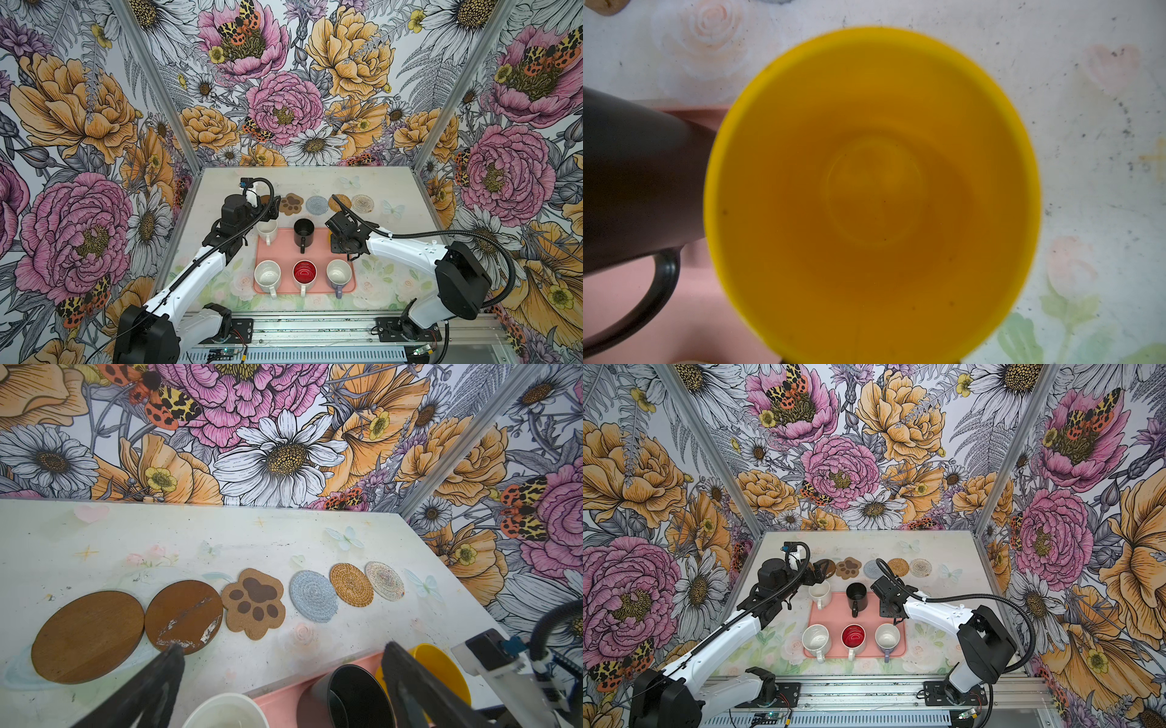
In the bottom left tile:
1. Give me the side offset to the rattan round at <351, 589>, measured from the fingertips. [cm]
15.6 centimetres to the right, roughly.
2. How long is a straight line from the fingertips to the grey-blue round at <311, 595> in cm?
Estimated at 33.0 centimetres.
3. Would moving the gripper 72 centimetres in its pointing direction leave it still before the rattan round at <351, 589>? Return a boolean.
false
